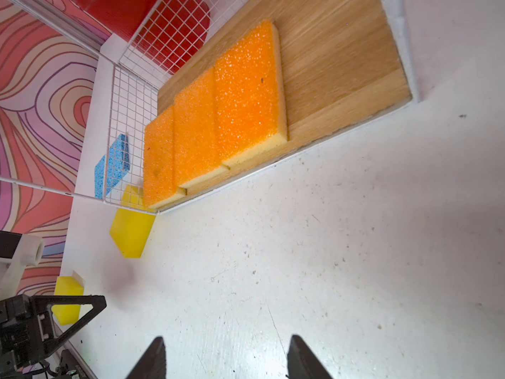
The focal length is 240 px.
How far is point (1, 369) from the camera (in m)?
0.224
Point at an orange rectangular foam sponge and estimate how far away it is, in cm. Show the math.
Pixel: (249, 82)
Endpoints: (245, 36), (253, 157)
Size in the image = sqrt((253 - 245)**2 + (157 - 36)**2) = 121 px
True size ~ 11.4 cm
Depth = focal length * true size / size in the image = 240 * 11.4 / 121 = 22.6 cm
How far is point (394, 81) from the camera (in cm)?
16.1
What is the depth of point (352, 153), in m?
0.186
